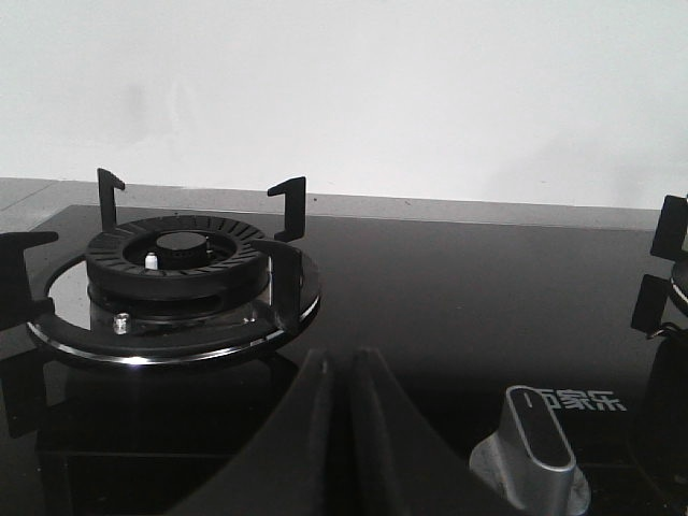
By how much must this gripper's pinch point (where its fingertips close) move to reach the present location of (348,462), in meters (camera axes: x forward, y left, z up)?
(0.103, -0.002, -0.060)

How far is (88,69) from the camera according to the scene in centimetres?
54.7

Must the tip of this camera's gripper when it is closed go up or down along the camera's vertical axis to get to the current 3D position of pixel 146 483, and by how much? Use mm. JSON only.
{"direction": "down", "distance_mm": 62}

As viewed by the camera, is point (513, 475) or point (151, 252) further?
point (151, 252)

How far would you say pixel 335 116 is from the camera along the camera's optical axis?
57.4 centimetres

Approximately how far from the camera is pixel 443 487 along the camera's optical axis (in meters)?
0.07

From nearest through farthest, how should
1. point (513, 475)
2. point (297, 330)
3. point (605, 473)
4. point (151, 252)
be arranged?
point (513, 475)
point (605, 473)
point (297, 330)
point (151, 252)

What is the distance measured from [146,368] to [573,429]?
0.21 metres

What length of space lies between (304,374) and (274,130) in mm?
501

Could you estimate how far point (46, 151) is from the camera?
577mm

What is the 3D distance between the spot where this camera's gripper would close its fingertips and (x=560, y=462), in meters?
0.09

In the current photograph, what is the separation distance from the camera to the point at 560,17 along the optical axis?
0.55 m

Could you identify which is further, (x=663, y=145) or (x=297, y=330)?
(x=663, y=145)

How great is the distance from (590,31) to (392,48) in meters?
0.20

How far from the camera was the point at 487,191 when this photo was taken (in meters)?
0.61

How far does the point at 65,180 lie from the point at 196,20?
228 millimetres

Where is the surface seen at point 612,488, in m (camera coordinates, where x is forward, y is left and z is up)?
(0.213, -0.107, -0.100)

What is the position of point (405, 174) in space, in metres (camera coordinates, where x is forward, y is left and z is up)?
(0.600, -0.069, 0.070)

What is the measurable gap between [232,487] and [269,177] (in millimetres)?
543

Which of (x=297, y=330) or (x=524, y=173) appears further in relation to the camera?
(x=524, y=173)

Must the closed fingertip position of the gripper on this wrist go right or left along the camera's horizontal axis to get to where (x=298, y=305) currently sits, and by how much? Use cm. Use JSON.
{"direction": "left", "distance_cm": 2.5}

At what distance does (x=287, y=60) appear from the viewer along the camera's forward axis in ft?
1.81

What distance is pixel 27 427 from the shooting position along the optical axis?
0.23 m

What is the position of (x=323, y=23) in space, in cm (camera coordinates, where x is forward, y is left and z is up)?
(54.0, 2.2, 21.6)

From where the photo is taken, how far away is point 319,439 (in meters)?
0.08

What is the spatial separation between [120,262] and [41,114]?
0.34 m

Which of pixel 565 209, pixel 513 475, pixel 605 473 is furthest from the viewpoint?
pixel 565 209
